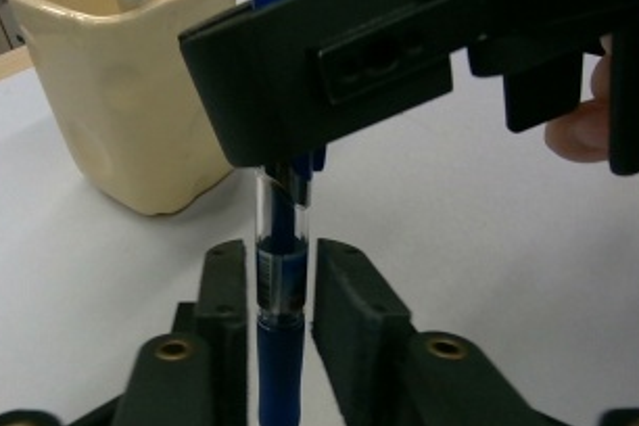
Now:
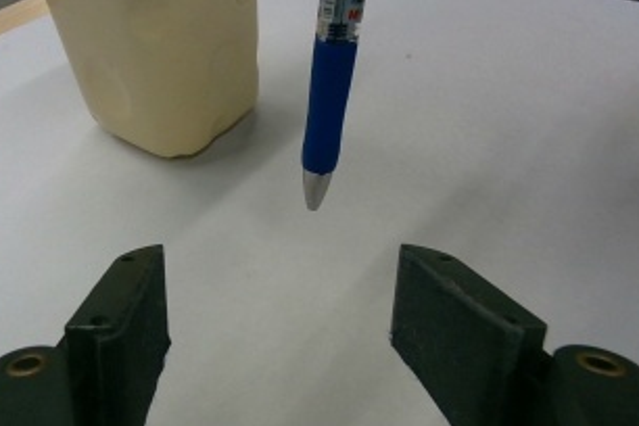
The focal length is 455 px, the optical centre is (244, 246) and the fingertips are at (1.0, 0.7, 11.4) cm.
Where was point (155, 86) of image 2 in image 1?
[133, 151]
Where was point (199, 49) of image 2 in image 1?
[175, 117]
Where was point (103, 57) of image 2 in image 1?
[84, 120]
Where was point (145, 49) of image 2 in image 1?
[120, 117]
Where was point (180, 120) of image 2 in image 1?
[159, 180]
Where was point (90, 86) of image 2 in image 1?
[75, 144]
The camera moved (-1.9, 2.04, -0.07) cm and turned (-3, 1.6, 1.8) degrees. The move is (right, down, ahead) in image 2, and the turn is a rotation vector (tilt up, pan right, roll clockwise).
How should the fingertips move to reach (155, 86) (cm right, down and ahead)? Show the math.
Same point in image 1: (133, 151)
Lens distortion: small
Without the rotation = (133, 151) rotated by (3, -1.6, -1.8) degrees = (115, 129)
Parallax in y = 129 - 86 = 43 px
Pixels from centre = 129 - 246 = -117 px
Depth = (focal length * move down - pixels from centre * move ahead) / parallax = (455 * 2.04 - (-117) * (-0.07)) / 43 = (928.2 - 8.19) / 43 = 920.01 / 43 = 21.4 cm
Right of the camera = (x - centre x) * depth / focal length = (155 - 244) * 21.4 / 455 = -4.2 cm
Down from the camera = (y - centre y) * depth / focal length = (86 - 246) * 21.4 / 455 = -7.5 cm
Offset = (right, down, depth) - fingertips = (-4.2, -7.5, 21.4) - (1.0, 0.7, 11.4) = (-5.2, -8.2, 10.0) cm
Between the fingers? no
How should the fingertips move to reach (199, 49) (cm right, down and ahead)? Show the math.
Same point in image 1: (175, 117)
Lens distortion: small
Without the rotation = (175, 117) rotated by (3, -1.6, -1.8) degrees = (156, 93)
Parallax in y = 93 - 49 = 44 px
Pixels from centre = 93 - 246 = -153 px
Depth = (focal length * move down - pixels from centre * move ahead) / parallax = (455 * 2.04 - (-153) * (-0.07)) / 44 = (928.2 - 10.71) / 44 = 917.49 / 44 = 20.9 cm
Right of the camera = (x - centre x) * depth / focal length = (199 - 244) * 20.9 / 455 = -2.1 cm
Down from the camera = (y - centre y) * depth / focal length = (49 - 246) * 20.9 / 455 = -9.0 cm
Offset = (right, down, depth) - fingertips = (-2.1, -9.0, 20.9) - (1.0, 0.7, 11.4) = (-3.1, -9.7, 9.5) cm
Between the fingers? no
